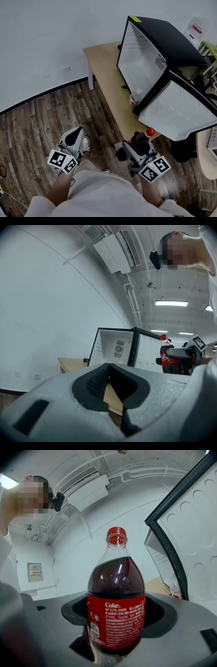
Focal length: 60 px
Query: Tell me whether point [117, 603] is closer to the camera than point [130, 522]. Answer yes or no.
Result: Yes.
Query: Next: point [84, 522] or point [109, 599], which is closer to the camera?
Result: point [109, 599]
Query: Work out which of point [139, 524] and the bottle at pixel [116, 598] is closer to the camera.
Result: bottle at pixel [116, 598]
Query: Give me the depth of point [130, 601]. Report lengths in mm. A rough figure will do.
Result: 61
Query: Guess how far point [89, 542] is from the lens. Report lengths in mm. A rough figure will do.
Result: 1480
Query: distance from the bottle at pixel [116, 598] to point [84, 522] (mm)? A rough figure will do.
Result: 1899
